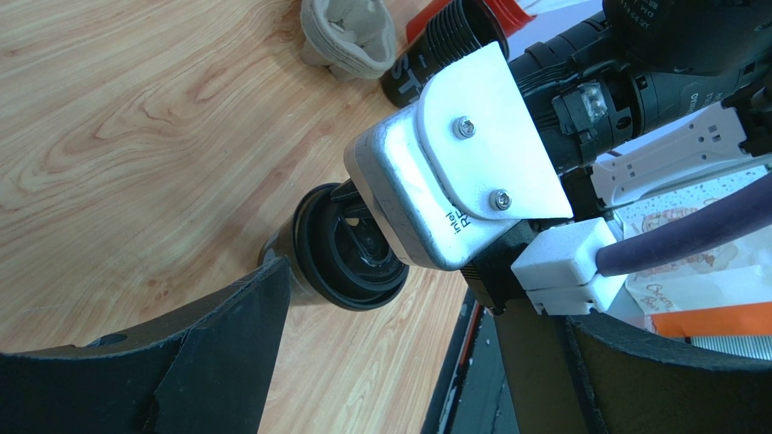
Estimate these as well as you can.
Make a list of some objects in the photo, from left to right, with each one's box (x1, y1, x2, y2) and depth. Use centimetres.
black plastic cup: [258, 184, 408, 311], 24.0 cm
white printed plastic bag: [623, 171, 772, 315], 74.4 cm

